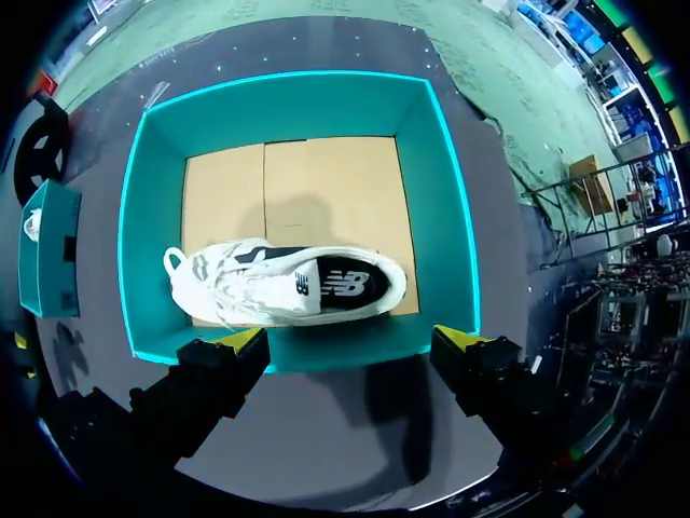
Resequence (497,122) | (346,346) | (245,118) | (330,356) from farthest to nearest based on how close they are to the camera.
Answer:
(497,122) → (245,118) → (346,346) → (330,356)

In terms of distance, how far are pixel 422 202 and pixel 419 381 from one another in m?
0.282

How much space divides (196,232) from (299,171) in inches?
7.16

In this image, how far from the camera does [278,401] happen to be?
28.4cm

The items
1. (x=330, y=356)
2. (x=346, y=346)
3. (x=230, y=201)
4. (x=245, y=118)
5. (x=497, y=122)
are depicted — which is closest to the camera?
(x=330, y=356)

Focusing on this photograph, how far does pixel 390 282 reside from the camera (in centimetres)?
19.7

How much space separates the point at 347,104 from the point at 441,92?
159.9cm

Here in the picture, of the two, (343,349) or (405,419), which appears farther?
(405,419)

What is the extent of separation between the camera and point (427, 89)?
0.215 m

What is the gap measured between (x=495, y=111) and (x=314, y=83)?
1.943 metres

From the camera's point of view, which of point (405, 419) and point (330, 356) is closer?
point (330, 356)

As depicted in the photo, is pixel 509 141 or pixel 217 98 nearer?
pixel 217 98

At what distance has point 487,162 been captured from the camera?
0.383 metres

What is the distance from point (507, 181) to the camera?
1.271 ft

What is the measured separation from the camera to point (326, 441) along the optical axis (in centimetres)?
28.5

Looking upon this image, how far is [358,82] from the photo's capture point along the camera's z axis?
21.5 cm

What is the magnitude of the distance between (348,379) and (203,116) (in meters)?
0.423

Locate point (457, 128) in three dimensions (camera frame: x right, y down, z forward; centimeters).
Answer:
(21.6, -24.1, 37.9)

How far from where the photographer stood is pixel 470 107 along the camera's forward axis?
134.6cm

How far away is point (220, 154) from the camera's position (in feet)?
0.989

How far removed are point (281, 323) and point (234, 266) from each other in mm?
79

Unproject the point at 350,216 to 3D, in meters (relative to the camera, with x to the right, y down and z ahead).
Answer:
(0.001, -0.046, 0.322)

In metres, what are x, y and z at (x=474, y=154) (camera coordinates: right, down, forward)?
(0.248, -0.187, 0.379)
